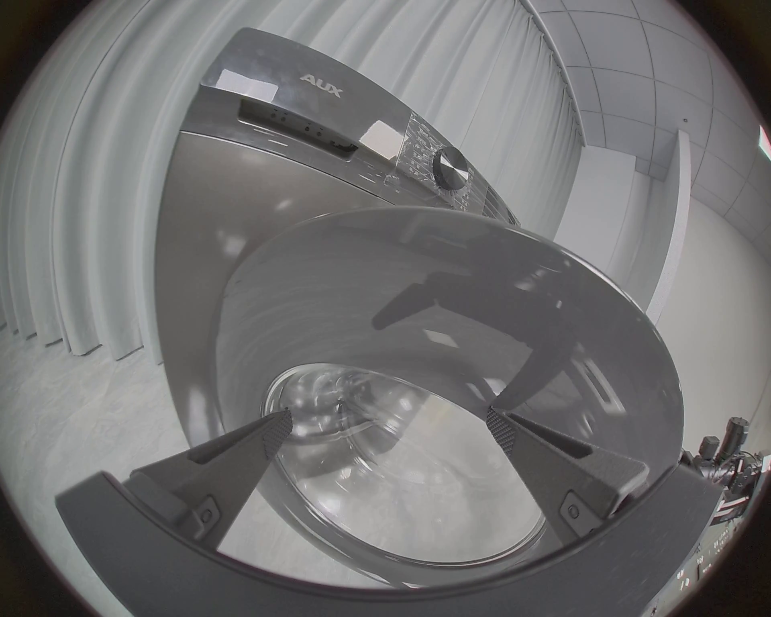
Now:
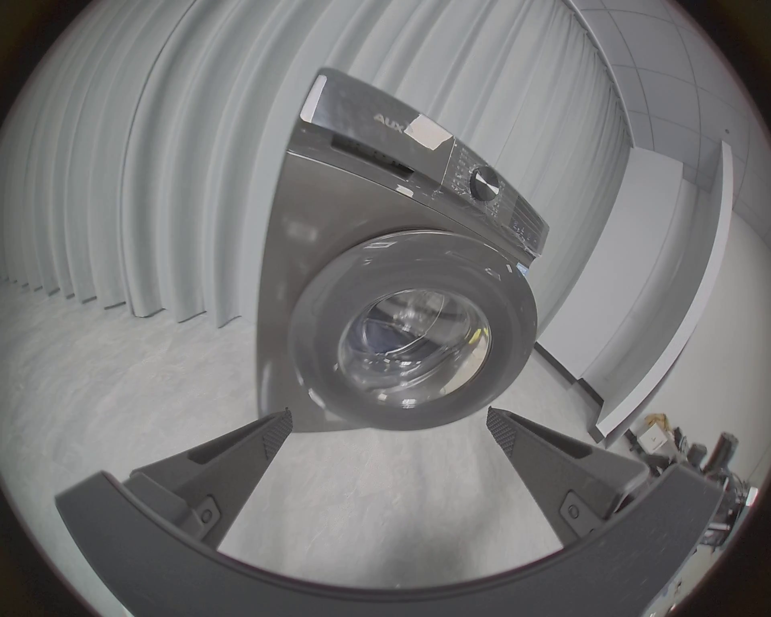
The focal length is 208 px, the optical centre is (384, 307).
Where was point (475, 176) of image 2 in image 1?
[439, 159]
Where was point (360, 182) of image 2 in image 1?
[282, 164]
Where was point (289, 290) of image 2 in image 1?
[200, 325]
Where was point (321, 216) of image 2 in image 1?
[230, 216]
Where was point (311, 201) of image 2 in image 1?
[214, 195]
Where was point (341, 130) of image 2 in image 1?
[257, 95]
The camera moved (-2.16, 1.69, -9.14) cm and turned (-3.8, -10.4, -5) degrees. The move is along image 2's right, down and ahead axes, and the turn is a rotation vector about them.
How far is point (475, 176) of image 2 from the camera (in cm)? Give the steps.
Same point in image 1: (439, 159)
Lens distortion: too large to triangulate
Depth by eye ≈ 29.1 cm
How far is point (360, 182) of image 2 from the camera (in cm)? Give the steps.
Same point in image 1: (282, 164)
Lens distortion: too large to triangulate
Depth by eye ≈ 25.9 cm
